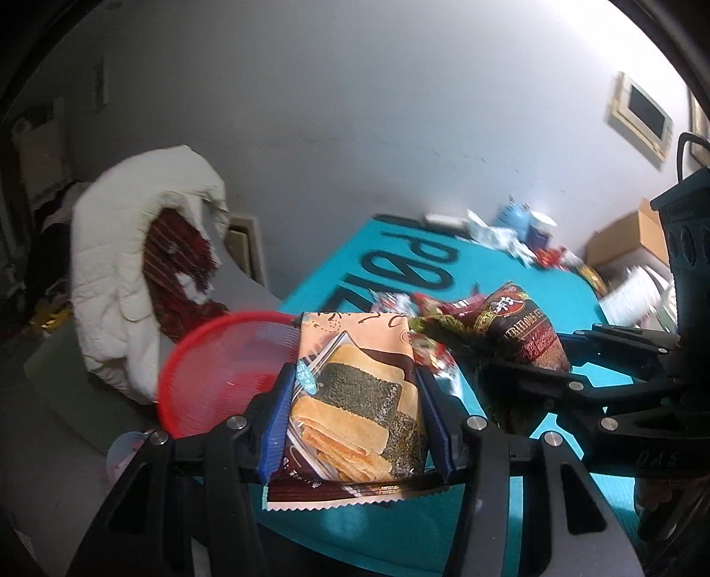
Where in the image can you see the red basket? (213,369)
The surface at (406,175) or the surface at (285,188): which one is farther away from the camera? surface at (285,188)
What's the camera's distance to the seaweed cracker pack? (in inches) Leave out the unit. 4.0
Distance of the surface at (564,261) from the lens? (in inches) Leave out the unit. 20.6
